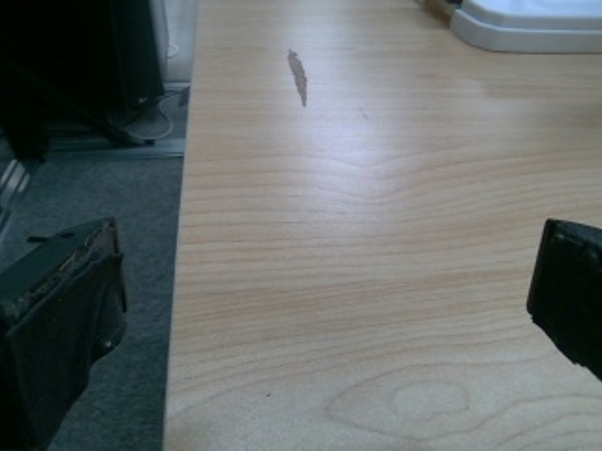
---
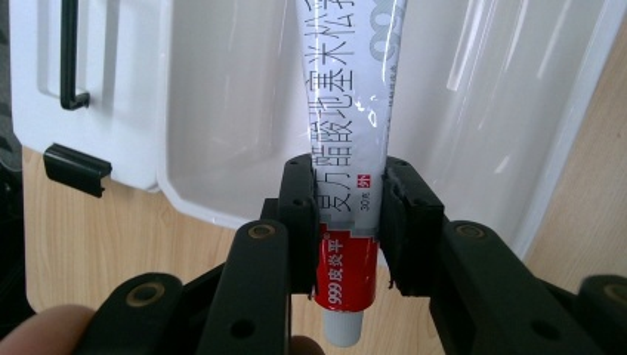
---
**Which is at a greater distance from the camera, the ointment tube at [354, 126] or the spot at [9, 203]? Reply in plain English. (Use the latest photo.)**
As for the ointment tube at [354, 126] and the spot at [9, 203], the farther away is the spot at [9, 203].

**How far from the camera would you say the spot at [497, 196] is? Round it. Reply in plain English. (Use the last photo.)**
The image puts the spot at [497, 196] at a depth of 0.25 metres.

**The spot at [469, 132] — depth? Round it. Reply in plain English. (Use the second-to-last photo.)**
The spot at [469, 132] appears at a camera distance of 0.24 metres.

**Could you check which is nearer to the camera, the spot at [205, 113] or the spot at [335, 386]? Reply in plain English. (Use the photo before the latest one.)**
Of the spot at [205, 113] and the spot at [335, 386], nearest the camera position is the spot at [335, 386].

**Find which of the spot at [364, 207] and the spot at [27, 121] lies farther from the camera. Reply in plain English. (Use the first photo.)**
From the camera's viewpoint, the farther of the spot at [364, 207] and the spot at [27, 121] is the spot at [27, 121].

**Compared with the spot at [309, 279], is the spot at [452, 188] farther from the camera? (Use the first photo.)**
yes

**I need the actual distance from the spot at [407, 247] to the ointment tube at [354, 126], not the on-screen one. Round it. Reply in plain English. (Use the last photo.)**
As the crow flies, the spot at [407, 247] to the ointment tube at [354, 126] is 0.04 metres.

